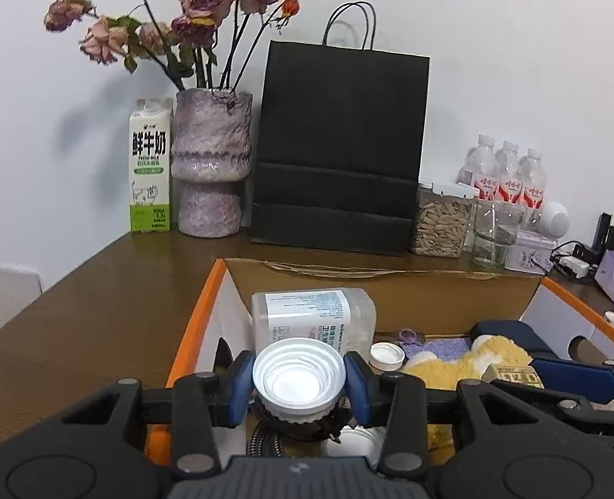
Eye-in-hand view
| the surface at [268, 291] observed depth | 30 cm |
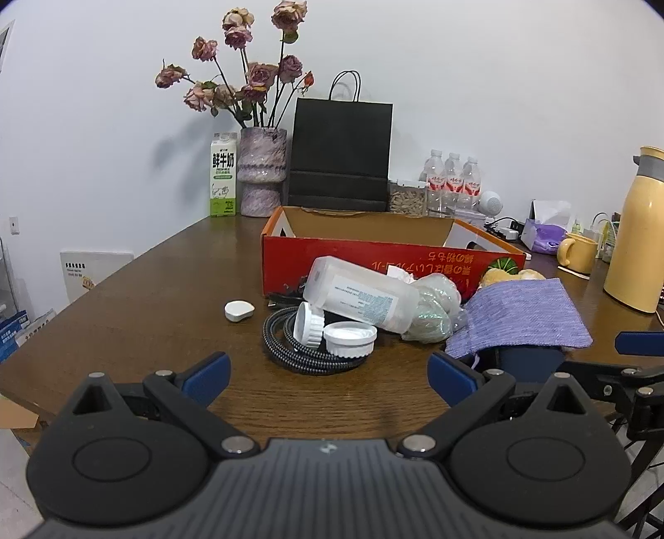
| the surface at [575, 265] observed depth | 56 cm |
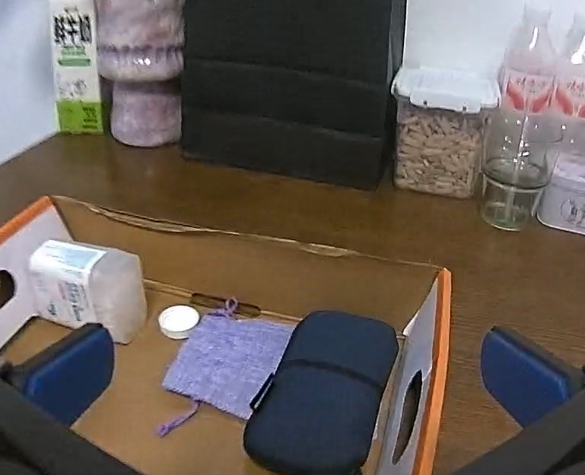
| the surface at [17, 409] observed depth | 7 cm |
